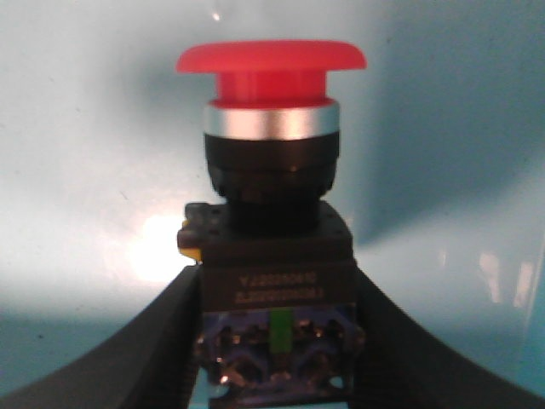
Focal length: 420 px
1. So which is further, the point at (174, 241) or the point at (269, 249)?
point at (174, 241)
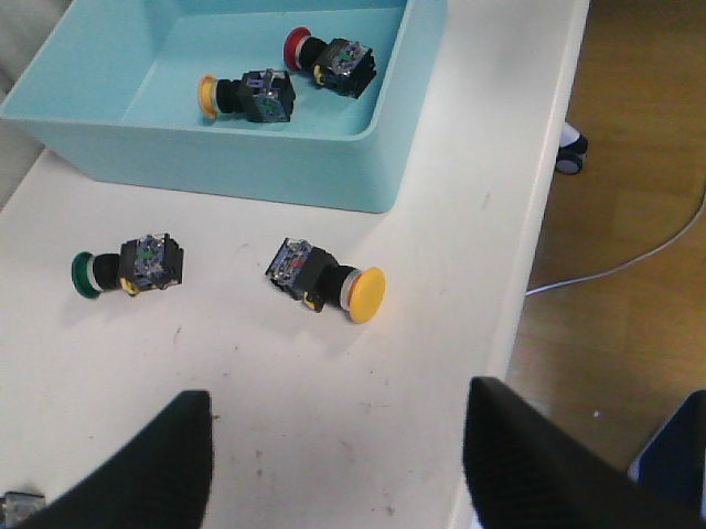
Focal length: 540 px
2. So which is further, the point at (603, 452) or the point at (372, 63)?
point at (603, 452)
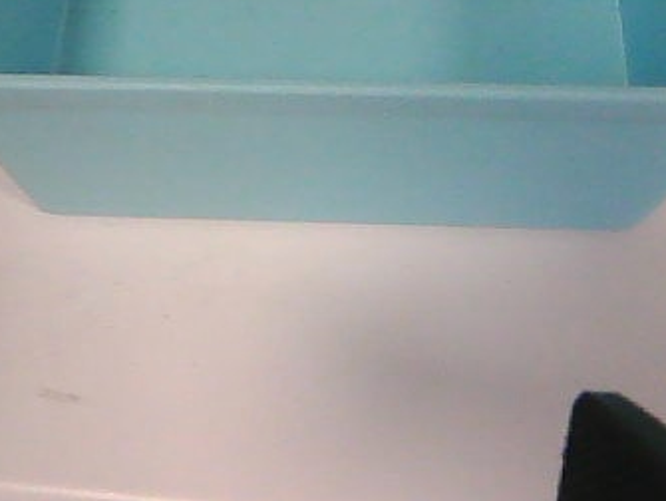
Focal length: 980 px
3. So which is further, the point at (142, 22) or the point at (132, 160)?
point at (142, 22)
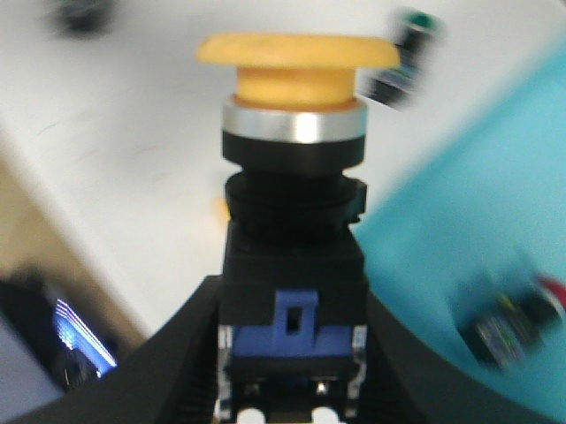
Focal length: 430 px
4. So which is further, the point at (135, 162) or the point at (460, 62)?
point at (460, 62)
